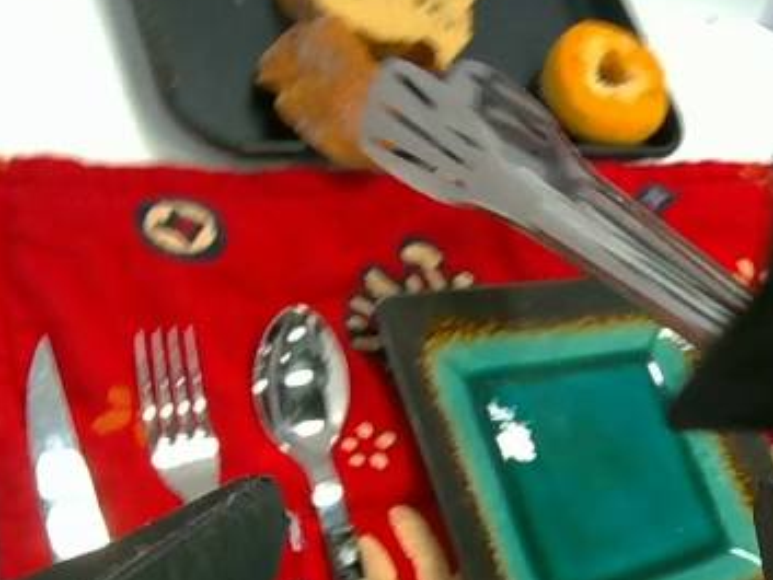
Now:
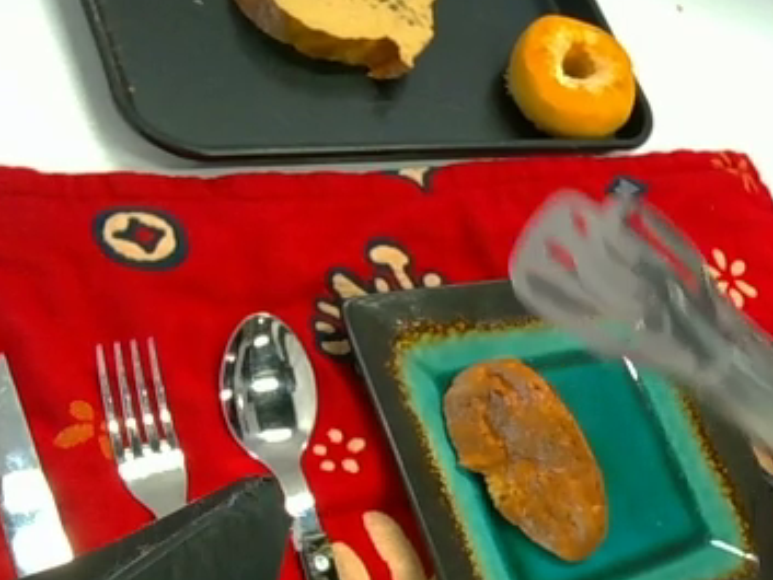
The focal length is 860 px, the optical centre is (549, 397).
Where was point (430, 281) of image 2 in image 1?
[461, 281]
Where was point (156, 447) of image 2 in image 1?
[190, 436]
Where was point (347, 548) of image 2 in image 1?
[374, 541]
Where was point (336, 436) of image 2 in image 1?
[365, 431]
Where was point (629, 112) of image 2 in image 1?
[661, 121]
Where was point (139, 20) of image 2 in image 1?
[183, 16]
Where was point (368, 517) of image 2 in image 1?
[396, 512]
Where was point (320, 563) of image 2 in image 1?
[346, 556]
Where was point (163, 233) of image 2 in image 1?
[202, 226]
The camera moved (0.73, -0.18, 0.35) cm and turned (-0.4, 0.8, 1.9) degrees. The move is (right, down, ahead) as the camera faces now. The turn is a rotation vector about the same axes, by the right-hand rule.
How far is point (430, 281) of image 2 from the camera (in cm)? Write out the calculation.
In image 1: (461, 281)
Lens distortion: small
Corrected for the turn = (461, 281) rotated by (0.4, -0.8, -1.9) degrees = (445, 278)
Parallax in x = 445 - 430 = 15 px
Pixels from centre = 445 - 549 = -104 px
Depth = (focal length · move right - pixels from centre · move ahead) / parallax = (860 · 0.73 - (-104) · 0.35) / 15 = (627.8 - (-36.4)) / 15 = 664.2 / 15 = 44.3 cm
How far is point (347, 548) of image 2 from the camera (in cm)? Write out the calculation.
In image 1: (374, 541)
Lens distortion: small
Corrected for the turn = (374, 541) rotated by (0.4, -0.8, -1.9) degrees = (366, 541)
Parallax in x = 366 - 347 = 19 px
Pixels from centre = 366 - 549 = -183 px
Depth = (focal length · move right - pixels from centre · move ahead) / parallax = (860 · 0.73 - (-183) · 0.35) / 19 = (627.8 - (-64.05)) / 19 = 691.85 / 19 = 36.4 cm
